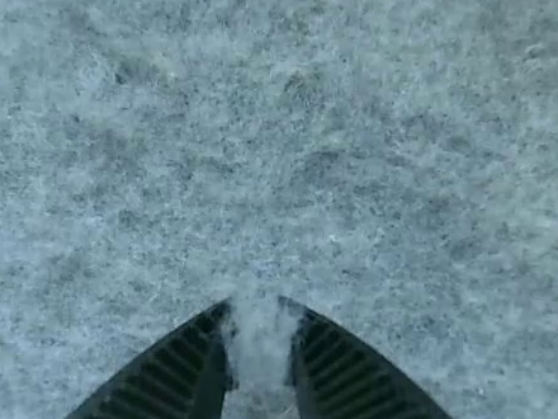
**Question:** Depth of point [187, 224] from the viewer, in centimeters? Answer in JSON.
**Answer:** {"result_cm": 13.7}

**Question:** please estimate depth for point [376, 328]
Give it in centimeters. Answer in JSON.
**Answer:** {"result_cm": 13.3}

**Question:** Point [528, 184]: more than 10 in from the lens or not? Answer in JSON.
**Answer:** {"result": false}

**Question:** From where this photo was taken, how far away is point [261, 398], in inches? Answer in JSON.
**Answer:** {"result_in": 5.2}

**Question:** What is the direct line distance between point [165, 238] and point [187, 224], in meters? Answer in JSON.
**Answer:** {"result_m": 0.006}

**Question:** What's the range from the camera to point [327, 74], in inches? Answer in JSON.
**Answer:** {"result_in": 5.4}

